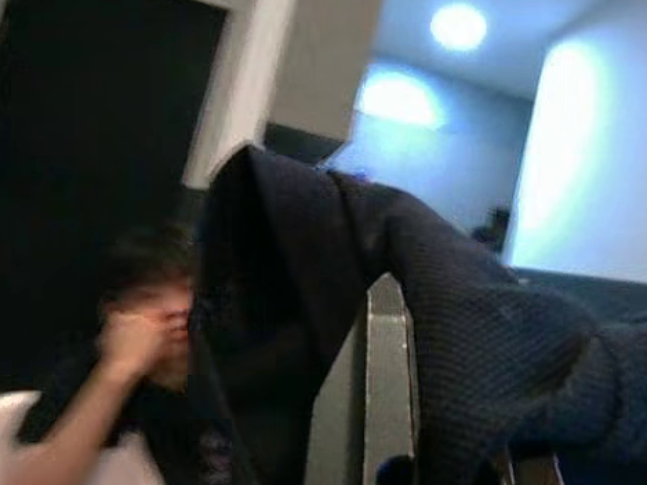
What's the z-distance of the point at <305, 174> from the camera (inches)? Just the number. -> 5.6
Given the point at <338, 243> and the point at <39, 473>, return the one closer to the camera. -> point at <338, 243>
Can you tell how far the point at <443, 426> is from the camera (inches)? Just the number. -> 2.6
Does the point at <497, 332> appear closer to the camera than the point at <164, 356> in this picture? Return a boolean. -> true
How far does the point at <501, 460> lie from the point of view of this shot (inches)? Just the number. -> 2.5
